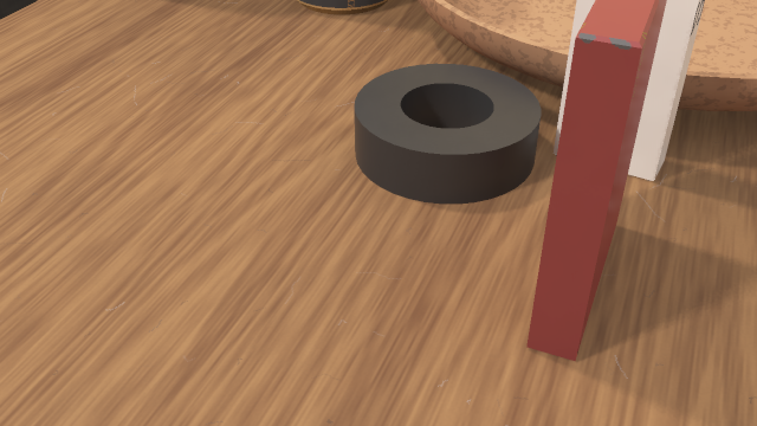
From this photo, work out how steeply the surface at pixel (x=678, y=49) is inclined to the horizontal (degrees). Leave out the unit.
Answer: 90
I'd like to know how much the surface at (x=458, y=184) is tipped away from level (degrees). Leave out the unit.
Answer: 90
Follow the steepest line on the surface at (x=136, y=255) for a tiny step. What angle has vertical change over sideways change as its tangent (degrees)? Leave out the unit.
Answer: 0
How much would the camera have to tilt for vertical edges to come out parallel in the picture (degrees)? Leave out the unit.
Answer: 37
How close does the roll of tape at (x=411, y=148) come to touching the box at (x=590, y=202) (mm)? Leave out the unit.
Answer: 23
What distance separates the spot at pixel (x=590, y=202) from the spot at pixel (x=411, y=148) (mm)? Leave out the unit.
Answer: 86
